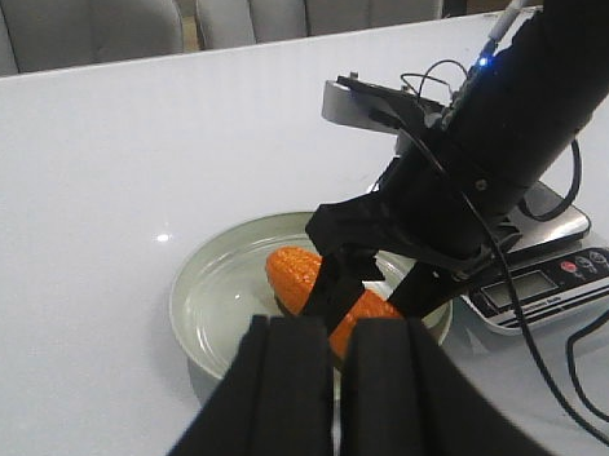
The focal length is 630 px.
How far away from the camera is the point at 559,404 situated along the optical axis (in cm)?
40.3

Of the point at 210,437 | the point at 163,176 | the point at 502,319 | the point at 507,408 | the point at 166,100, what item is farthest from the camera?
the point at 166,100

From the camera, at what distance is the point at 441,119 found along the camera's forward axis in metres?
0.327

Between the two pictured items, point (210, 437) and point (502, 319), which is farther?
point (502, 319)

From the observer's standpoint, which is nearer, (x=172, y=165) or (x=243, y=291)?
(x=243, y=291)

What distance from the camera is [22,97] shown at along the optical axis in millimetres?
779

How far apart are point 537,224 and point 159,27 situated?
760 millimetres

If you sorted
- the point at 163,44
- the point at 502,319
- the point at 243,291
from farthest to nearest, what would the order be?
the point at 163,44, the point at 243,291, the point at 502,319

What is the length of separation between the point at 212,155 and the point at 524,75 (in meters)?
0.427

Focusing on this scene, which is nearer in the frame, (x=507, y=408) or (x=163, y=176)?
(x=507, y=408)

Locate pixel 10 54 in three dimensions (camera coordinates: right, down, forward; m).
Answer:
(-0.479, -0.284, 1.068)

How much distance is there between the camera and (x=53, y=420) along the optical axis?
0.399m

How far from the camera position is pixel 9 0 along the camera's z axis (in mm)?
1041

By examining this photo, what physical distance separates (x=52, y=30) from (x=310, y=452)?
3.688 ft

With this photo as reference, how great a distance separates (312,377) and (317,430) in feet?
0.039

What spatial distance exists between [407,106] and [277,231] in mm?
216

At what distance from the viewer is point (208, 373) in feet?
1.286

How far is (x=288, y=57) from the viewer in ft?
2.936

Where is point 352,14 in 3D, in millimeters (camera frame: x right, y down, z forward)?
(95, -422, 1244)

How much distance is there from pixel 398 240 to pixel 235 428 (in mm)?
254

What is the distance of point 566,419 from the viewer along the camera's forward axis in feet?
1.294

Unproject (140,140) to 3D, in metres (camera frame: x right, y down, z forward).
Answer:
(-0.177, -0.095, 0.695)

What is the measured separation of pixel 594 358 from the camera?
43.5 centimetres
